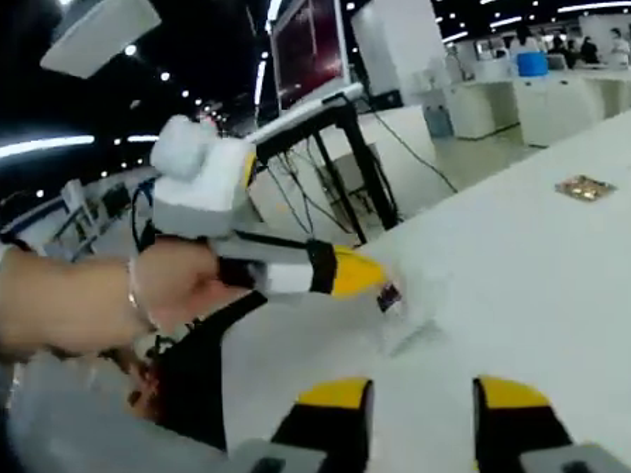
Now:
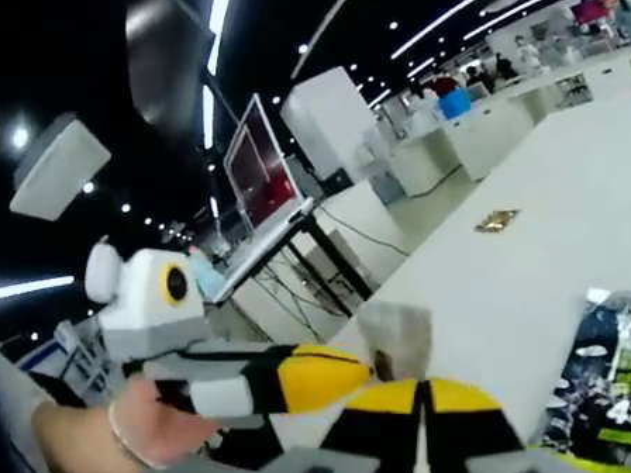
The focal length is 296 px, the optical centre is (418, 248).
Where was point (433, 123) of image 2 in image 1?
[504, 74]
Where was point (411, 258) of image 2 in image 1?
[465, 193]
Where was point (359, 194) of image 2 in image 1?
[409, 117]
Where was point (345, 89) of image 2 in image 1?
[425, 14]
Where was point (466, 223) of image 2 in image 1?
[543, 178]
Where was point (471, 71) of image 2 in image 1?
[556, 41]
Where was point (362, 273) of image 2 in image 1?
[388, 196]
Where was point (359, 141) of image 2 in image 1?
[423, 67]
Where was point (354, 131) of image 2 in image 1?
[421, 55]
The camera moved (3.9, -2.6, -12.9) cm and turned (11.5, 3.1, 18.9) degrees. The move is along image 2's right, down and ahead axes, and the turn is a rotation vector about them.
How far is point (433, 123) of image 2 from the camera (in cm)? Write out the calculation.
In image 1: (504, 74)
Lens distortion: too large to triangulate
Depth ≈ 318.5 cm
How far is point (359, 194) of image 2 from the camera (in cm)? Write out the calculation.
In image 1: (409, 117)
Lens distortion: too large to triangulate
Depth ≈ 201.5 cm
